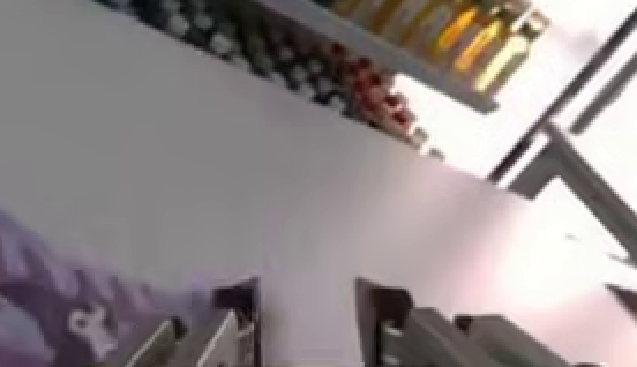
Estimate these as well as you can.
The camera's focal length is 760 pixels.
**So how far away from us is the spot at 561,105 in this picture, in inches? A rough figure will do. Just the number.**
56

**From the spot at 165,211, how far is the spot at 543,123, in inches? A rough figure will do. Just the number.**
45

**How far do you reckon the spot at 268,86 is from the spot at 631,326, in inches? A rough figure will do. Just the number.**
17

**Which of the two, the spot at 268,86 or the spot at 165,211, is further from the camera?**
spot at 268,86

**What's the z-distance of the spot at 428,21 from the camera, in inches? A rough figure will do. Just the number.**
52

**So how far away from us is the spot at 543,123 in this picture, in inches? A rough figure will do. Just the number.**
56

